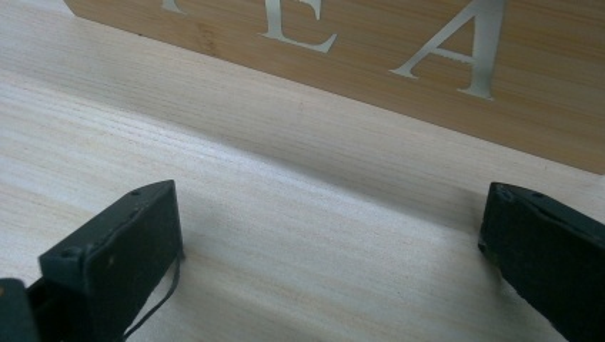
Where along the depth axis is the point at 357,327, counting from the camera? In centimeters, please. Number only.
8.8
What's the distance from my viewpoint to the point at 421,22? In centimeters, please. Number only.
8.6
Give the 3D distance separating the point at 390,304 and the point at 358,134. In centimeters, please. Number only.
5.9
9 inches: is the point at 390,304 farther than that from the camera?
no
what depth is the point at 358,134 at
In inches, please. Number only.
4.6
